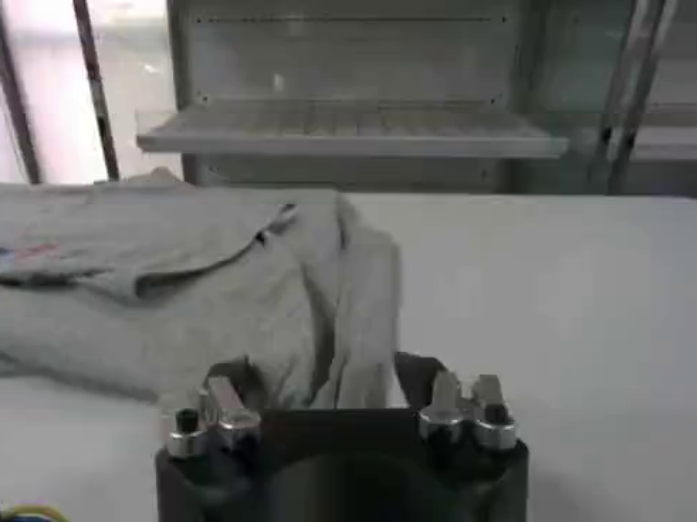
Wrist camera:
Input: Tell me the distance from the camera to pixel (x=63, y=159). (Unit: metres)
Output: 1.6
Input: Give an estimate of the distance between pixel (x=585, y=477) and pixel (x=653, y=135). (Unit: metres)
Output: 1.1
Input: I want the one farther from the camera, pixel (x=186, y=36) or pixel (x=653, y=135).
Output: pixel (x=186, y=36)
Input: Can you tell how far pixel (x=122, y=251) is from the camera? (Unit: metres)
Output: 0.3
Input: What distance separates pixel (x=585, y=477) from the camera? (Unit: metres)
Output: 0.2
Input: Taking depth into account, what's the distance between pixel (x=500, y=176) and pixel (x=66, y=44)? (Unit: metres)
Output: 1.4
Input: camera to pixel (x=500, y=176) distance pls
(Unit: metres)
Output: 1.3
